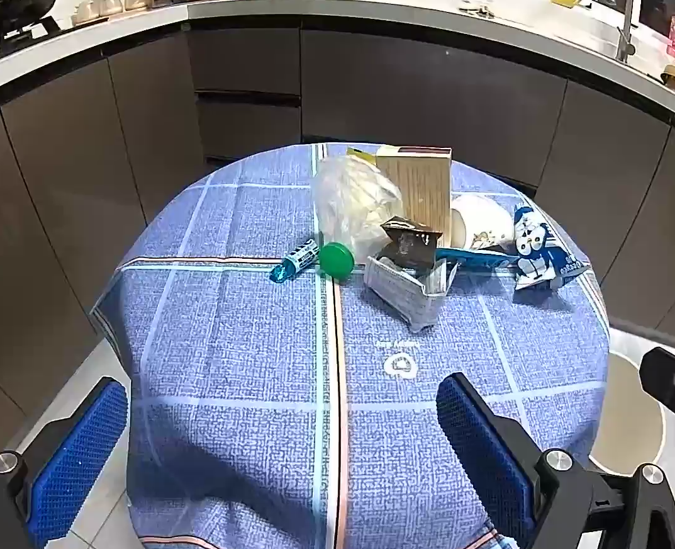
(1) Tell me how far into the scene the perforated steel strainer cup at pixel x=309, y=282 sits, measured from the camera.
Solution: I can't see the perforated steel strainer cup here.
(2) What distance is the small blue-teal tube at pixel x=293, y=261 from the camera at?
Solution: Approximately 36.9 centimeters.
